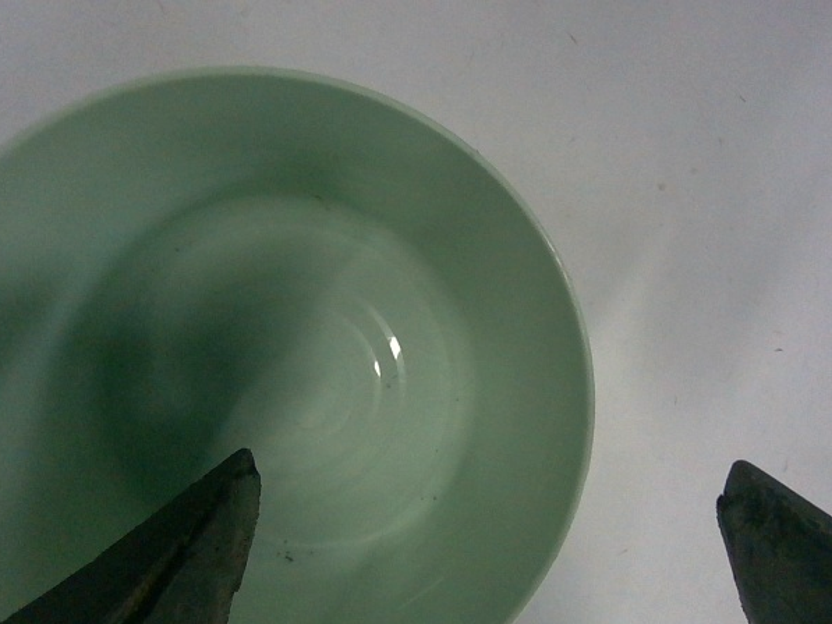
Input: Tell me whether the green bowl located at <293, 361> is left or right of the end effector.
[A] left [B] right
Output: A
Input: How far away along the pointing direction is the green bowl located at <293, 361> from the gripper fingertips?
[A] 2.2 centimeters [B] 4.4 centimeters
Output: B
